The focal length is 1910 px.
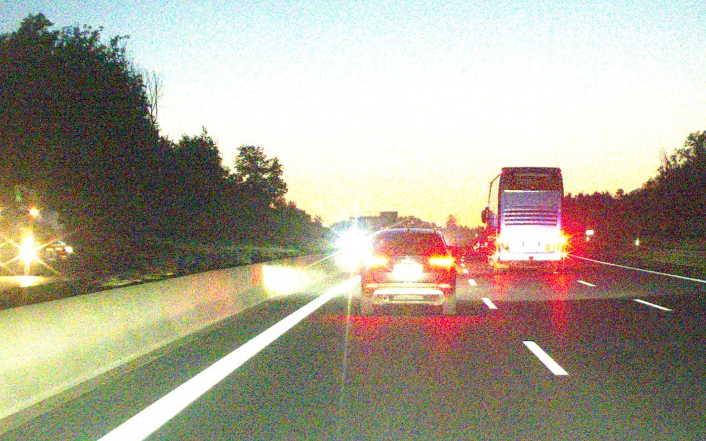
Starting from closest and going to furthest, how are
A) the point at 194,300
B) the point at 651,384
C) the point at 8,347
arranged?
the point at 8,347 < the point at 651,384 < the point at 194,300

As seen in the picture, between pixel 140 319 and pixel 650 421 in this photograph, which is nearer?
pixel 650 421

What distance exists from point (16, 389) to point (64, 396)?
1.54 metres

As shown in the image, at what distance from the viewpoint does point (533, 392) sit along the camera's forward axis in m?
18.6

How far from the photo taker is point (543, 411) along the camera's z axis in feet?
54.0

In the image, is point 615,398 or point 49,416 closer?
point 49,416

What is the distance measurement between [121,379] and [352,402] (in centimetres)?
304

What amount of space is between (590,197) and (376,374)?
1991 inches

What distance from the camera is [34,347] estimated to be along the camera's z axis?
54.7 ft

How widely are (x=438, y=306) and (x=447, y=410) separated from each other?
53.5ft

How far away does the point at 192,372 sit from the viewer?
67.8ft

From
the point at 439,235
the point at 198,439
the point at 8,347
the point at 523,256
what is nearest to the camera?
the point at 198,439

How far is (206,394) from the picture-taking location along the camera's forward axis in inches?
706

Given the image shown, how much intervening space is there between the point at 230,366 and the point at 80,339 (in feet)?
9.78

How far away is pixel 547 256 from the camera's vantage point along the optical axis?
2798 inches

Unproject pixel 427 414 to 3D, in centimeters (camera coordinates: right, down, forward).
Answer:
(63, 164, 1624)

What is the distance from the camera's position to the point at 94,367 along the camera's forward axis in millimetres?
18976

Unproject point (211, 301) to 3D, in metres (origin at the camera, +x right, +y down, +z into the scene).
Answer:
(-2.21, 1.25, 29.89)

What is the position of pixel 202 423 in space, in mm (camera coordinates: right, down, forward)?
(-1197, 1614, 15294)

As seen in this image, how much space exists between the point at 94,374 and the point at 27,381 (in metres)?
2.58

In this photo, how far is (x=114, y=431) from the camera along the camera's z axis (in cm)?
1464

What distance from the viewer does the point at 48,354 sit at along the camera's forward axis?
56.8 feet

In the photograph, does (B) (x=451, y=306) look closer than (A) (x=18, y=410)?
No
